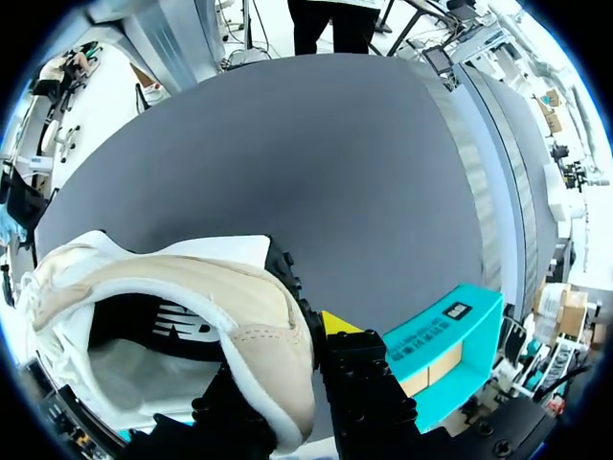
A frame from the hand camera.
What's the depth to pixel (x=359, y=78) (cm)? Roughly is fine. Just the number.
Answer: 36
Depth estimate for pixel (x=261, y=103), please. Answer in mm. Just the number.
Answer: 335
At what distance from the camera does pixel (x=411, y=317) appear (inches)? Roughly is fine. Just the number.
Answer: 15
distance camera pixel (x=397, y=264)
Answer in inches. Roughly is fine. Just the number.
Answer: 15
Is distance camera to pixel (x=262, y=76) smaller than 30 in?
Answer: Yes.
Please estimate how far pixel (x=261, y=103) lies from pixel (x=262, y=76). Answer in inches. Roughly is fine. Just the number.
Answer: 3
